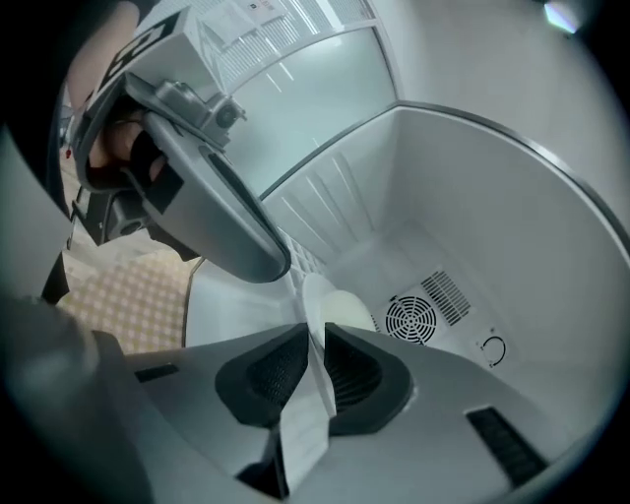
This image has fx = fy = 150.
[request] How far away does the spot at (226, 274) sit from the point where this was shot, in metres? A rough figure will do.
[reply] 0.24 metres
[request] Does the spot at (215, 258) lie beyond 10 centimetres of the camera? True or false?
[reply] False
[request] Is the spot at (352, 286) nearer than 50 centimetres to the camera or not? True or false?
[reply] True
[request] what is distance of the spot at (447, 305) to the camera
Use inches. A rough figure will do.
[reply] 7 inches
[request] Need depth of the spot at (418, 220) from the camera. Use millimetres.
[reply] 258 millimetres
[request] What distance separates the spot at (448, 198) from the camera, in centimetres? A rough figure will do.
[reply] 16 centimetres
